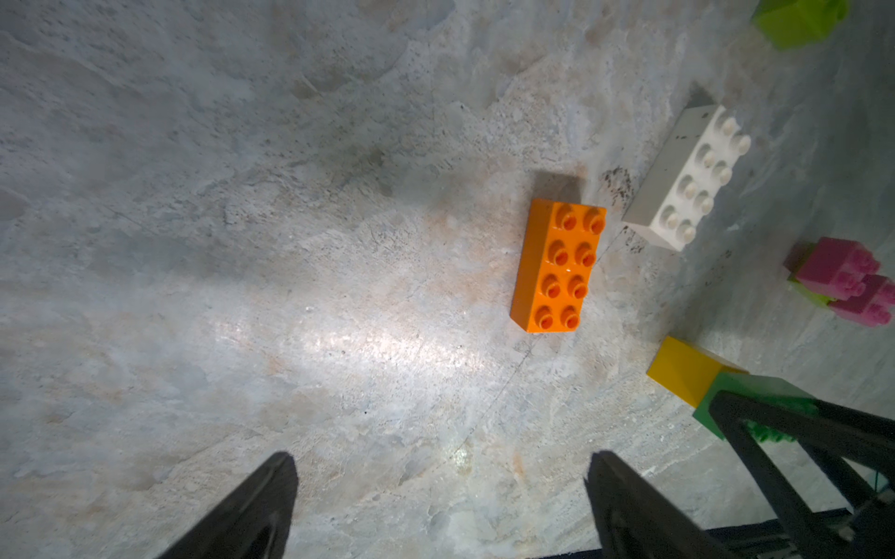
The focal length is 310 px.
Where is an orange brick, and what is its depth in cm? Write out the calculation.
Location: (564, 229)
Edges: (545, 331), (569, 204)
Apparent size = sqrt((569 - 545)**2 + (331 - 204)**2) = 129 px
Actual size ~ 6.1 cm
Depth = focal length * actual size / apparent size = 310 * 6.1 / 129 = 14.7 cm
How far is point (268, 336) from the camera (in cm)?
14.5
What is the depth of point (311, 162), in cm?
12.8
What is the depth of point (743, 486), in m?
0.35
